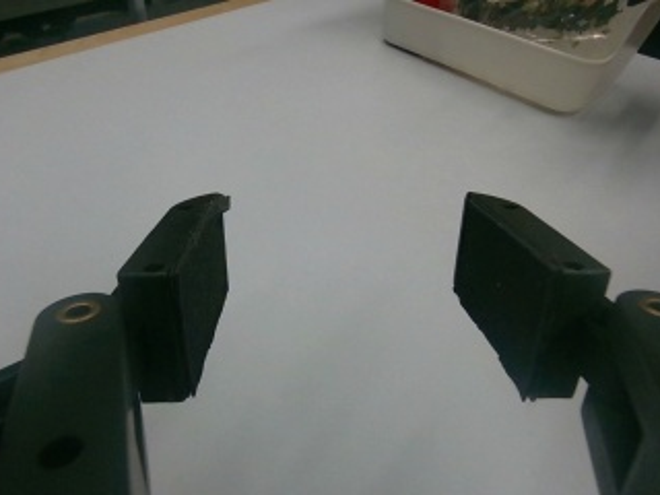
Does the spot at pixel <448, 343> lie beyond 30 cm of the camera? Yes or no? No.
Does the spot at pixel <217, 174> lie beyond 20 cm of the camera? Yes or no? Yes.
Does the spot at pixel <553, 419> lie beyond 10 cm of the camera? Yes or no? Yes.
